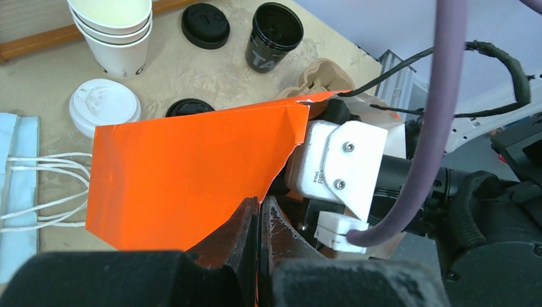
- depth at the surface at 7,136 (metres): 0.340
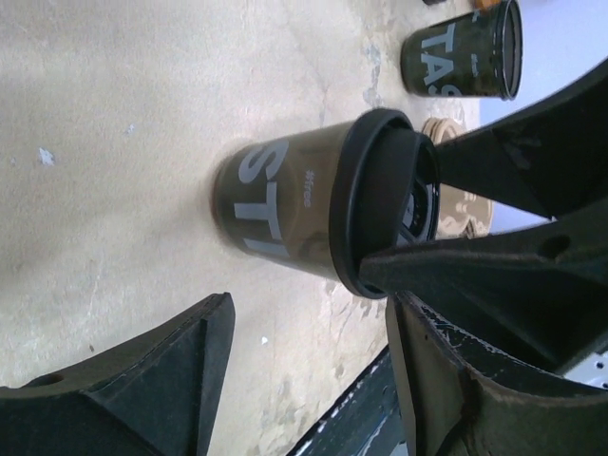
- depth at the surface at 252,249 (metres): 0.219
